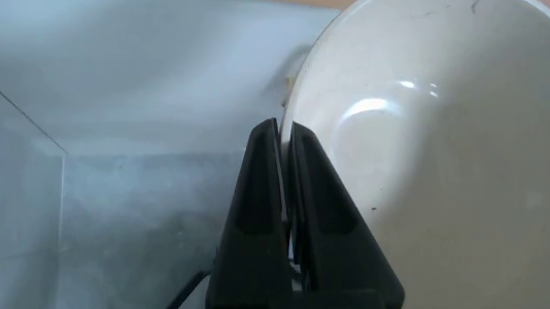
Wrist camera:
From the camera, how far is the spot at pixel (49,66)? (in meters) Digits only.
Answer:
0.279
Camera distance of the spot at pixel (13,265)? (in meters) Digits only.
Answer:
0.511
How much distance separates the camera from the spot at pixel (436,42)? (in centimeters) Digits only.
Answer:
14.3
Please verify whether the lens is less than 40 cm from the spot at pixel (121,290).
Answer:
No
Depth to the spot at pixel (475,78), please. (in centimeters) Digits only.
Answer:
15.0
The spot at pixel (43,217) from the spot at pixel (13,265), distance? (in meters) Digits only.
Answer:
0.139
